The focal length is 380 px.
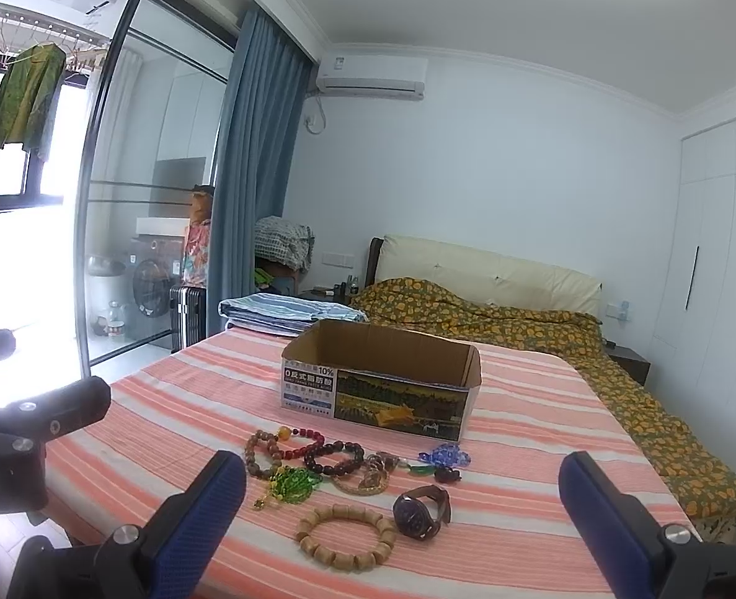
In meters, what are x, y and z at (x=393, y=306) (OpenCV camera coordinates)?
(0.163, 0.048, 2.454)

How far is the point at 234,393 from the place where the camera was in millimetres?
574

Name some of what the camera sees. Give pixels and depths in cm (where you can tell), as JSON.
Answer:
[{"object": "dark maroon bead bracelet", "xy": [335, 456]}, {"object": "bright green bead string", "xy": [289, 484]}, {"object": "pale tan wooden bead bracelet", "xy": [348, 534]}, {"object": "striped bed", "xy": [531, 562], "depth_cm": 27.6}, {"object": "brown-strapped watch", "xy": [421, 510], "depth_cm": 31.4}, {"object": "duvet", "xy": [531, 326], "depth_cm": 233.5}]

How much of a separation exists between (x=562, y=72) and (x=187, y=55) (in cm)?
270.1

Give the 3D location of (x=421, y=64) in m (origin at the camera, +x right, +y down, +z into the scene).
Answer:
(0.358, -1.776, 2.450)

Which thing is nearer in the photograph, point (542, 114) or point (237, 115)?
point (237, 115)

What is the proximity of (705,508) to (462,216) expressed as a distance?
2431mm

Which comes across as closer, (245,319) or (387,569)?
(387,569)

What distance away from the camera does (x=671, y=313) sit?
7.462 feet

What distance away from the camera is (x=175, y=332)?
2.149m

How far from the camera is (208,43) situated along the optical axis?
1.920 metres

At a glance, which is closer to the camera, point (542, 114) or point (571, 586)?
point (571, 586)

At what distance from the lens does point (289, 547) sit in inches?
11.11

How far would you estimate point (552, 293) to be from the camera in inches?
98.42

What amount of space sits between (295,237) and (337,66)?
1.406 m

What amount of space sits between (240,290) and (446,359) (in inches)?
71.02

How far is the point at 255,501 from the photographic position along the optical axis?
1.115ft

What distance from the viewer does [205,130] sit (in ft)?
8.529
